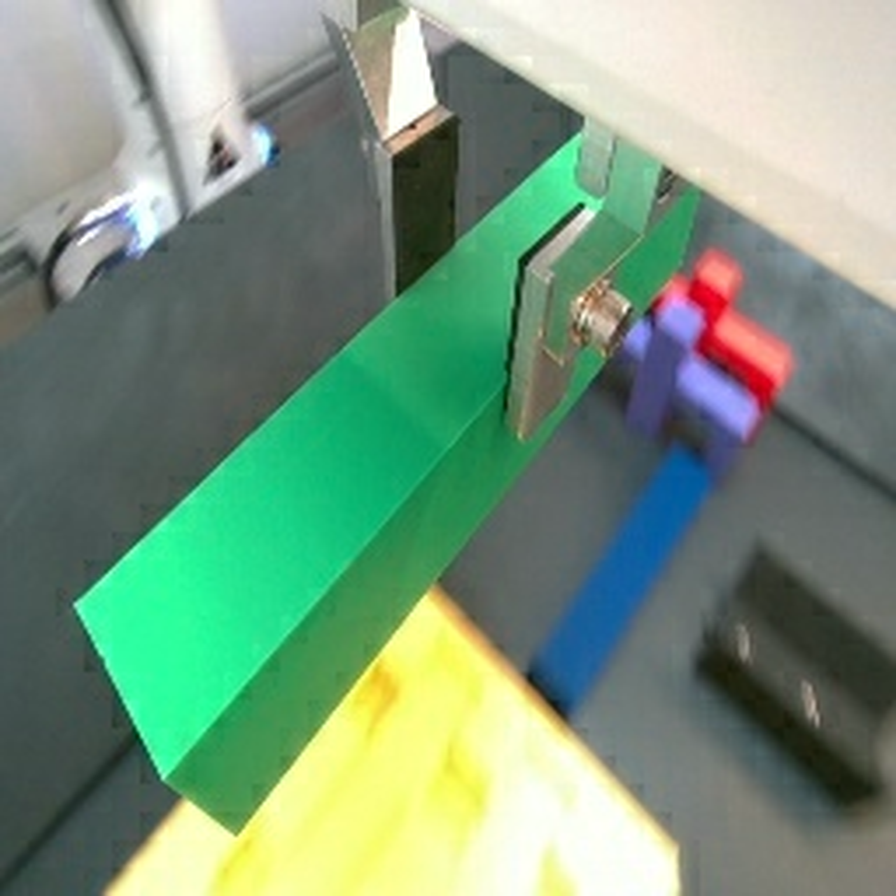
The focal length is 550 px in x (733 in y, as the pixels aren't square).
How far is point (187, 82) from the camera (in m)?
0.474
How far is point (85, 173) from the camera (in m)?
0.789
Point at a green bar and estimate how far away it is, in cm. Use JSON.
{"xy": [232, 631], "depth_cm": 11.6}
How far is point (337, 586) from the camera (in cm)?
12.5
